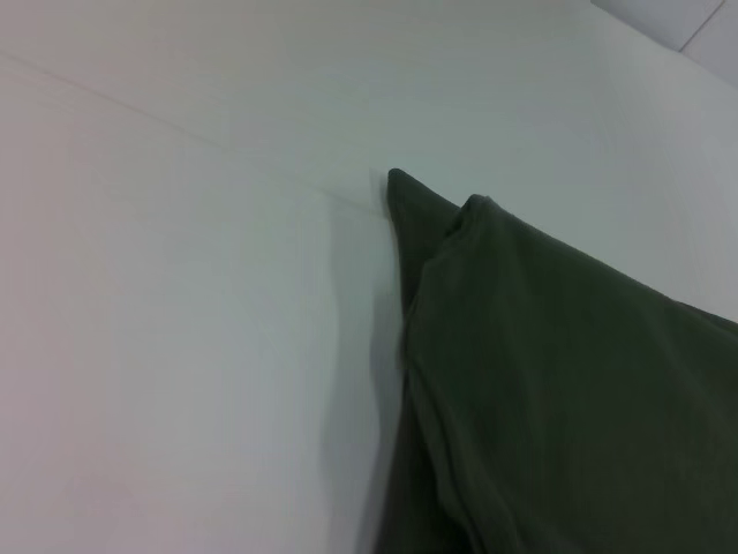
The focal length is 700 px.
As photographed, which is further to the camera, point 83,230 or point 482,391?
point 482,391

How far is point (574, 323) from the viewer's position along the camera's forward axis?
1.067 ft

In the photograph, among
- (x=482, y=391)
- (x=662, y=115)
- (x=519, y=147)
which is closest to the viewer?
(x=482, y=391)

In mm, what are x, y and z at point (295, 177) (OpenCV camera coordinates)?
(-29, -45, 306)

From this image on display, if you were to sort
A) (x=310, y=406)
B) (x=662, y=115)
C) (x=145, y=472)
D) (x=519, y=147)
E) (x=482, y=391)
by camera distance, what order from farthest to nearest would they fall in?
(x=662, y=115)
(x=519, y=147)
(x=482, y=391)
(x=310, y=406)
(x=145, y=472)

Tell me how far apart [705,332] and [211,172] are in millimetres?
268

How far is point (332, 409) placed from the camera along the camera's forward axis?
23.1cm

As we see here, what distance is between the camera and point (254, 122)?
318 mm

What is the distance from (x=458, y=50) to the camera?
50.2 cm

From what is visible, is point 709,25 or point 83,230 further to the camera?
point 709,25

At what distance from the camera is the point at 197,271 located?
242 millimetres

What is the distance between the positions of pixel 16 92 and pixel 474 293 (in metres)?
0.194

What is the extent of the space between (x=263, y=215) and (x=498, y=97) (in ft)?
0.856

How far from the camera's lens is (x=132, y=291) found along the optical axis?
0.731 feet

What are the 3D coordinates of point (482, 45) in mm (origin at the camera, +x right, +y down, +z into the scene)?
(91, -178, 534)

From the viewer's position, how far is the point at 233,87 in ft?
1.079

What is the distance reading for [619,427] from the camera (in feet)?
0.960

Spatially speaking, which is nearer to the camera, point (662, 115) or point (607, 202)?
point (607, 202)

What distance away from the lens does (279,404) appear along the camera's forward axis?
222mm

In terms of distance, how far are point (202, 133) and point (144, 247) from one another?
7.6cm

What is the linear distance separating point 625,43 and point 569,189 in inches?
16.05

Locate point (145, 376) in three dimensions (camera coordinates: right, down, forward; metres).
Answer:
(-0.063, 0.028, 0.205)

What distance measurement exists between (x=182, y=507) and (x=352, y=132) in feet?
0.725
